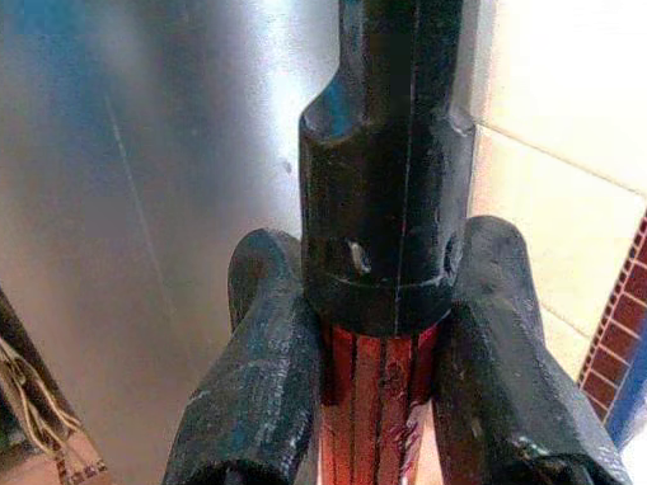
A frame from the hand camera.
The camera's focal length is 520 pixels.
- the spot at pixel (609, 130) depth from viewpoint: 599mm
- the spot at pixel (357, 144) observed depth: 62mm
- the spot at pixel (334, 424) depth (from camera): 93mm
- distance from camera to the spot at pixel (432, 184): 63mm
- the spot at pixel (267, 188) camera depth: 608mm
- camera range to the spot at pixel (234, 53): 511mm
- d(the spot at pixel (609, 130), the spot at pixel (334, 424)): 628mm
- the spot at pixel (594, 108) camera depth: 609mm
